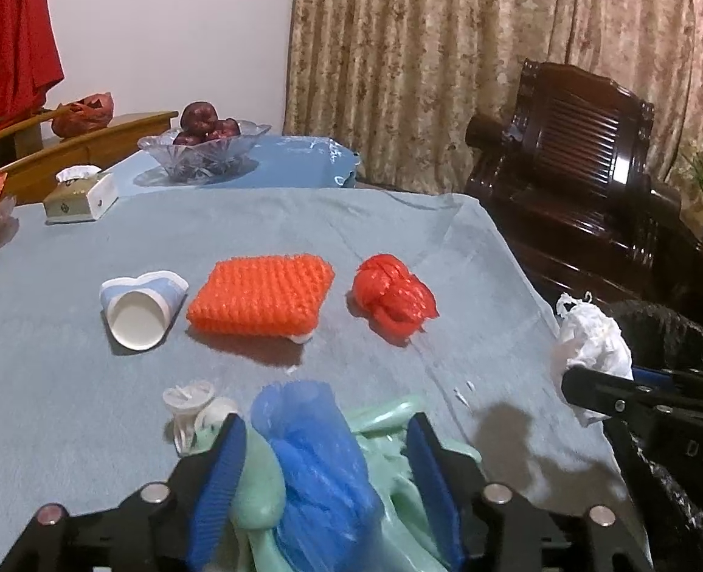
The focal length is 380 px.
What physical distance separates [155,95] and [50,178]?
0.87 m

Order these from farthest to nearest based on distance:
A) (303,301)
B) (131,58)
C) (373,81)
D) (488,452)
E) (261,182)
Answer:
(373,81)
(131,58)
(261,182)
(303,301)
(488,452)

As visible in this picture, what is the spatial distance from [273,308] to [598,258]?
1286 mm

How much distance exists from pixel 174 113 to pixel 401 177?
1.44 metres

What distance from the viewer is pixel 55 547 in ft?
0.14

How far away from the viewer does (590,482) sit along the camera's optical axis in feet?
0.63

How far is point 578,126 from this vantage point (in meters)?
1.46

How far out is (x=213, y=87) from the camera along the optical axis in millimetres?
1864

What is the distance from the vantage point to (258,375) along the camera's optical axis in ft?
0.86

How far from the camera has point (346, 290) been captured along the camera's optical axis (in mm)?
361

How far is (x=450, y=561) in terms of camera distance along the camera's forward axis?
0.196ft

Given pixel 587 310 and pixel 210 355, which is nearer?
pixel 587 310

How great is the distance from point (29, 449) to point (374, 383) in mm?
265

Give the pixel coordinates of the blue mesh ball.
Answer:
[318, 481]

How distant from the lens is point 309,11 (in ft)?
6.79

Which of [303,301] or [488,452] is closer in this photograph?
[488,452]

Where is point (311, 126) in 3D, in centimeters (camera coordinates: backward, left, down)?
(-246.0, 26.7, -112.6)

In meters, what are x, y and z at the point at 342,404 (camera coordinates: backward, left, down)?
(-0.244, 0.006, 0.080)
